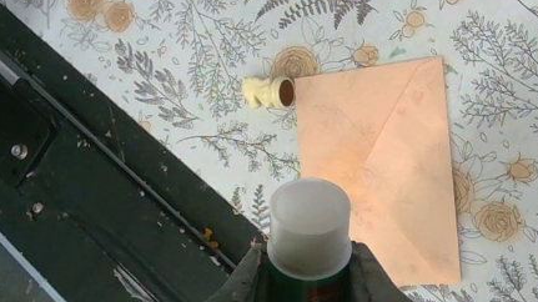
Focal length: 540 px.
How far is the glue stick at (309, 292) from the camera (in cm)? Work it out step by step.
True span: about 1.4 cm
Opposite edges: (272, 292), (346, 292)
Span in pixels = 346 - 272 = 74 px
Distance = focal length * true span / span in pixels = 540 * 1.4 / 74 = 10.2 cm
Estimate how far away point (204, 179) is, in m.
0.440
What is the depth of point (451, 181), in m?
0.379
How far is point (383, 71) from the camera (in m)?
0.398
